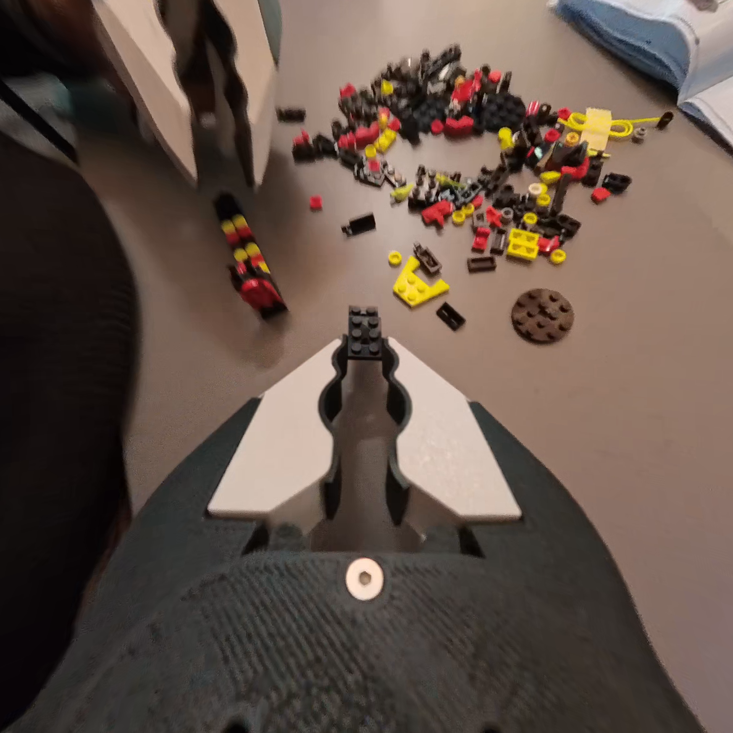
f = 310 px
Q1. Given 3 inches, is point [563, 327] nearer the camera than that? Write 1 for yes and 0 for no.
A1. 0

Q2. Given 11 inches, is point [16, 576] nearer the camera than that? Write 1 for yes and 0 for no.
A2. 1

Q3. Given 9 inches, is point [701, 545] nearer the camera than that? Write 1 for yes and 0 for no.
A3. 1

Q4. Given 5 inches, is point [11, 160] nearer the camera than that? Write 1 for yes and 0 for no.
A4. 0

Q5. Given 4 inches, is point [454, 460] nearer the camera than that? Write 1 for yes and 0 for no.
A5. 1

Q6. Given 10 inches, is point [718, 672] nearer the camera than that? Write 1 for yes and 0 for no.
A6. 1

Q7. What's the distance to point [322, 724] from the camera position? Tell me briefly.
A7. 1.5 inches, roughly.

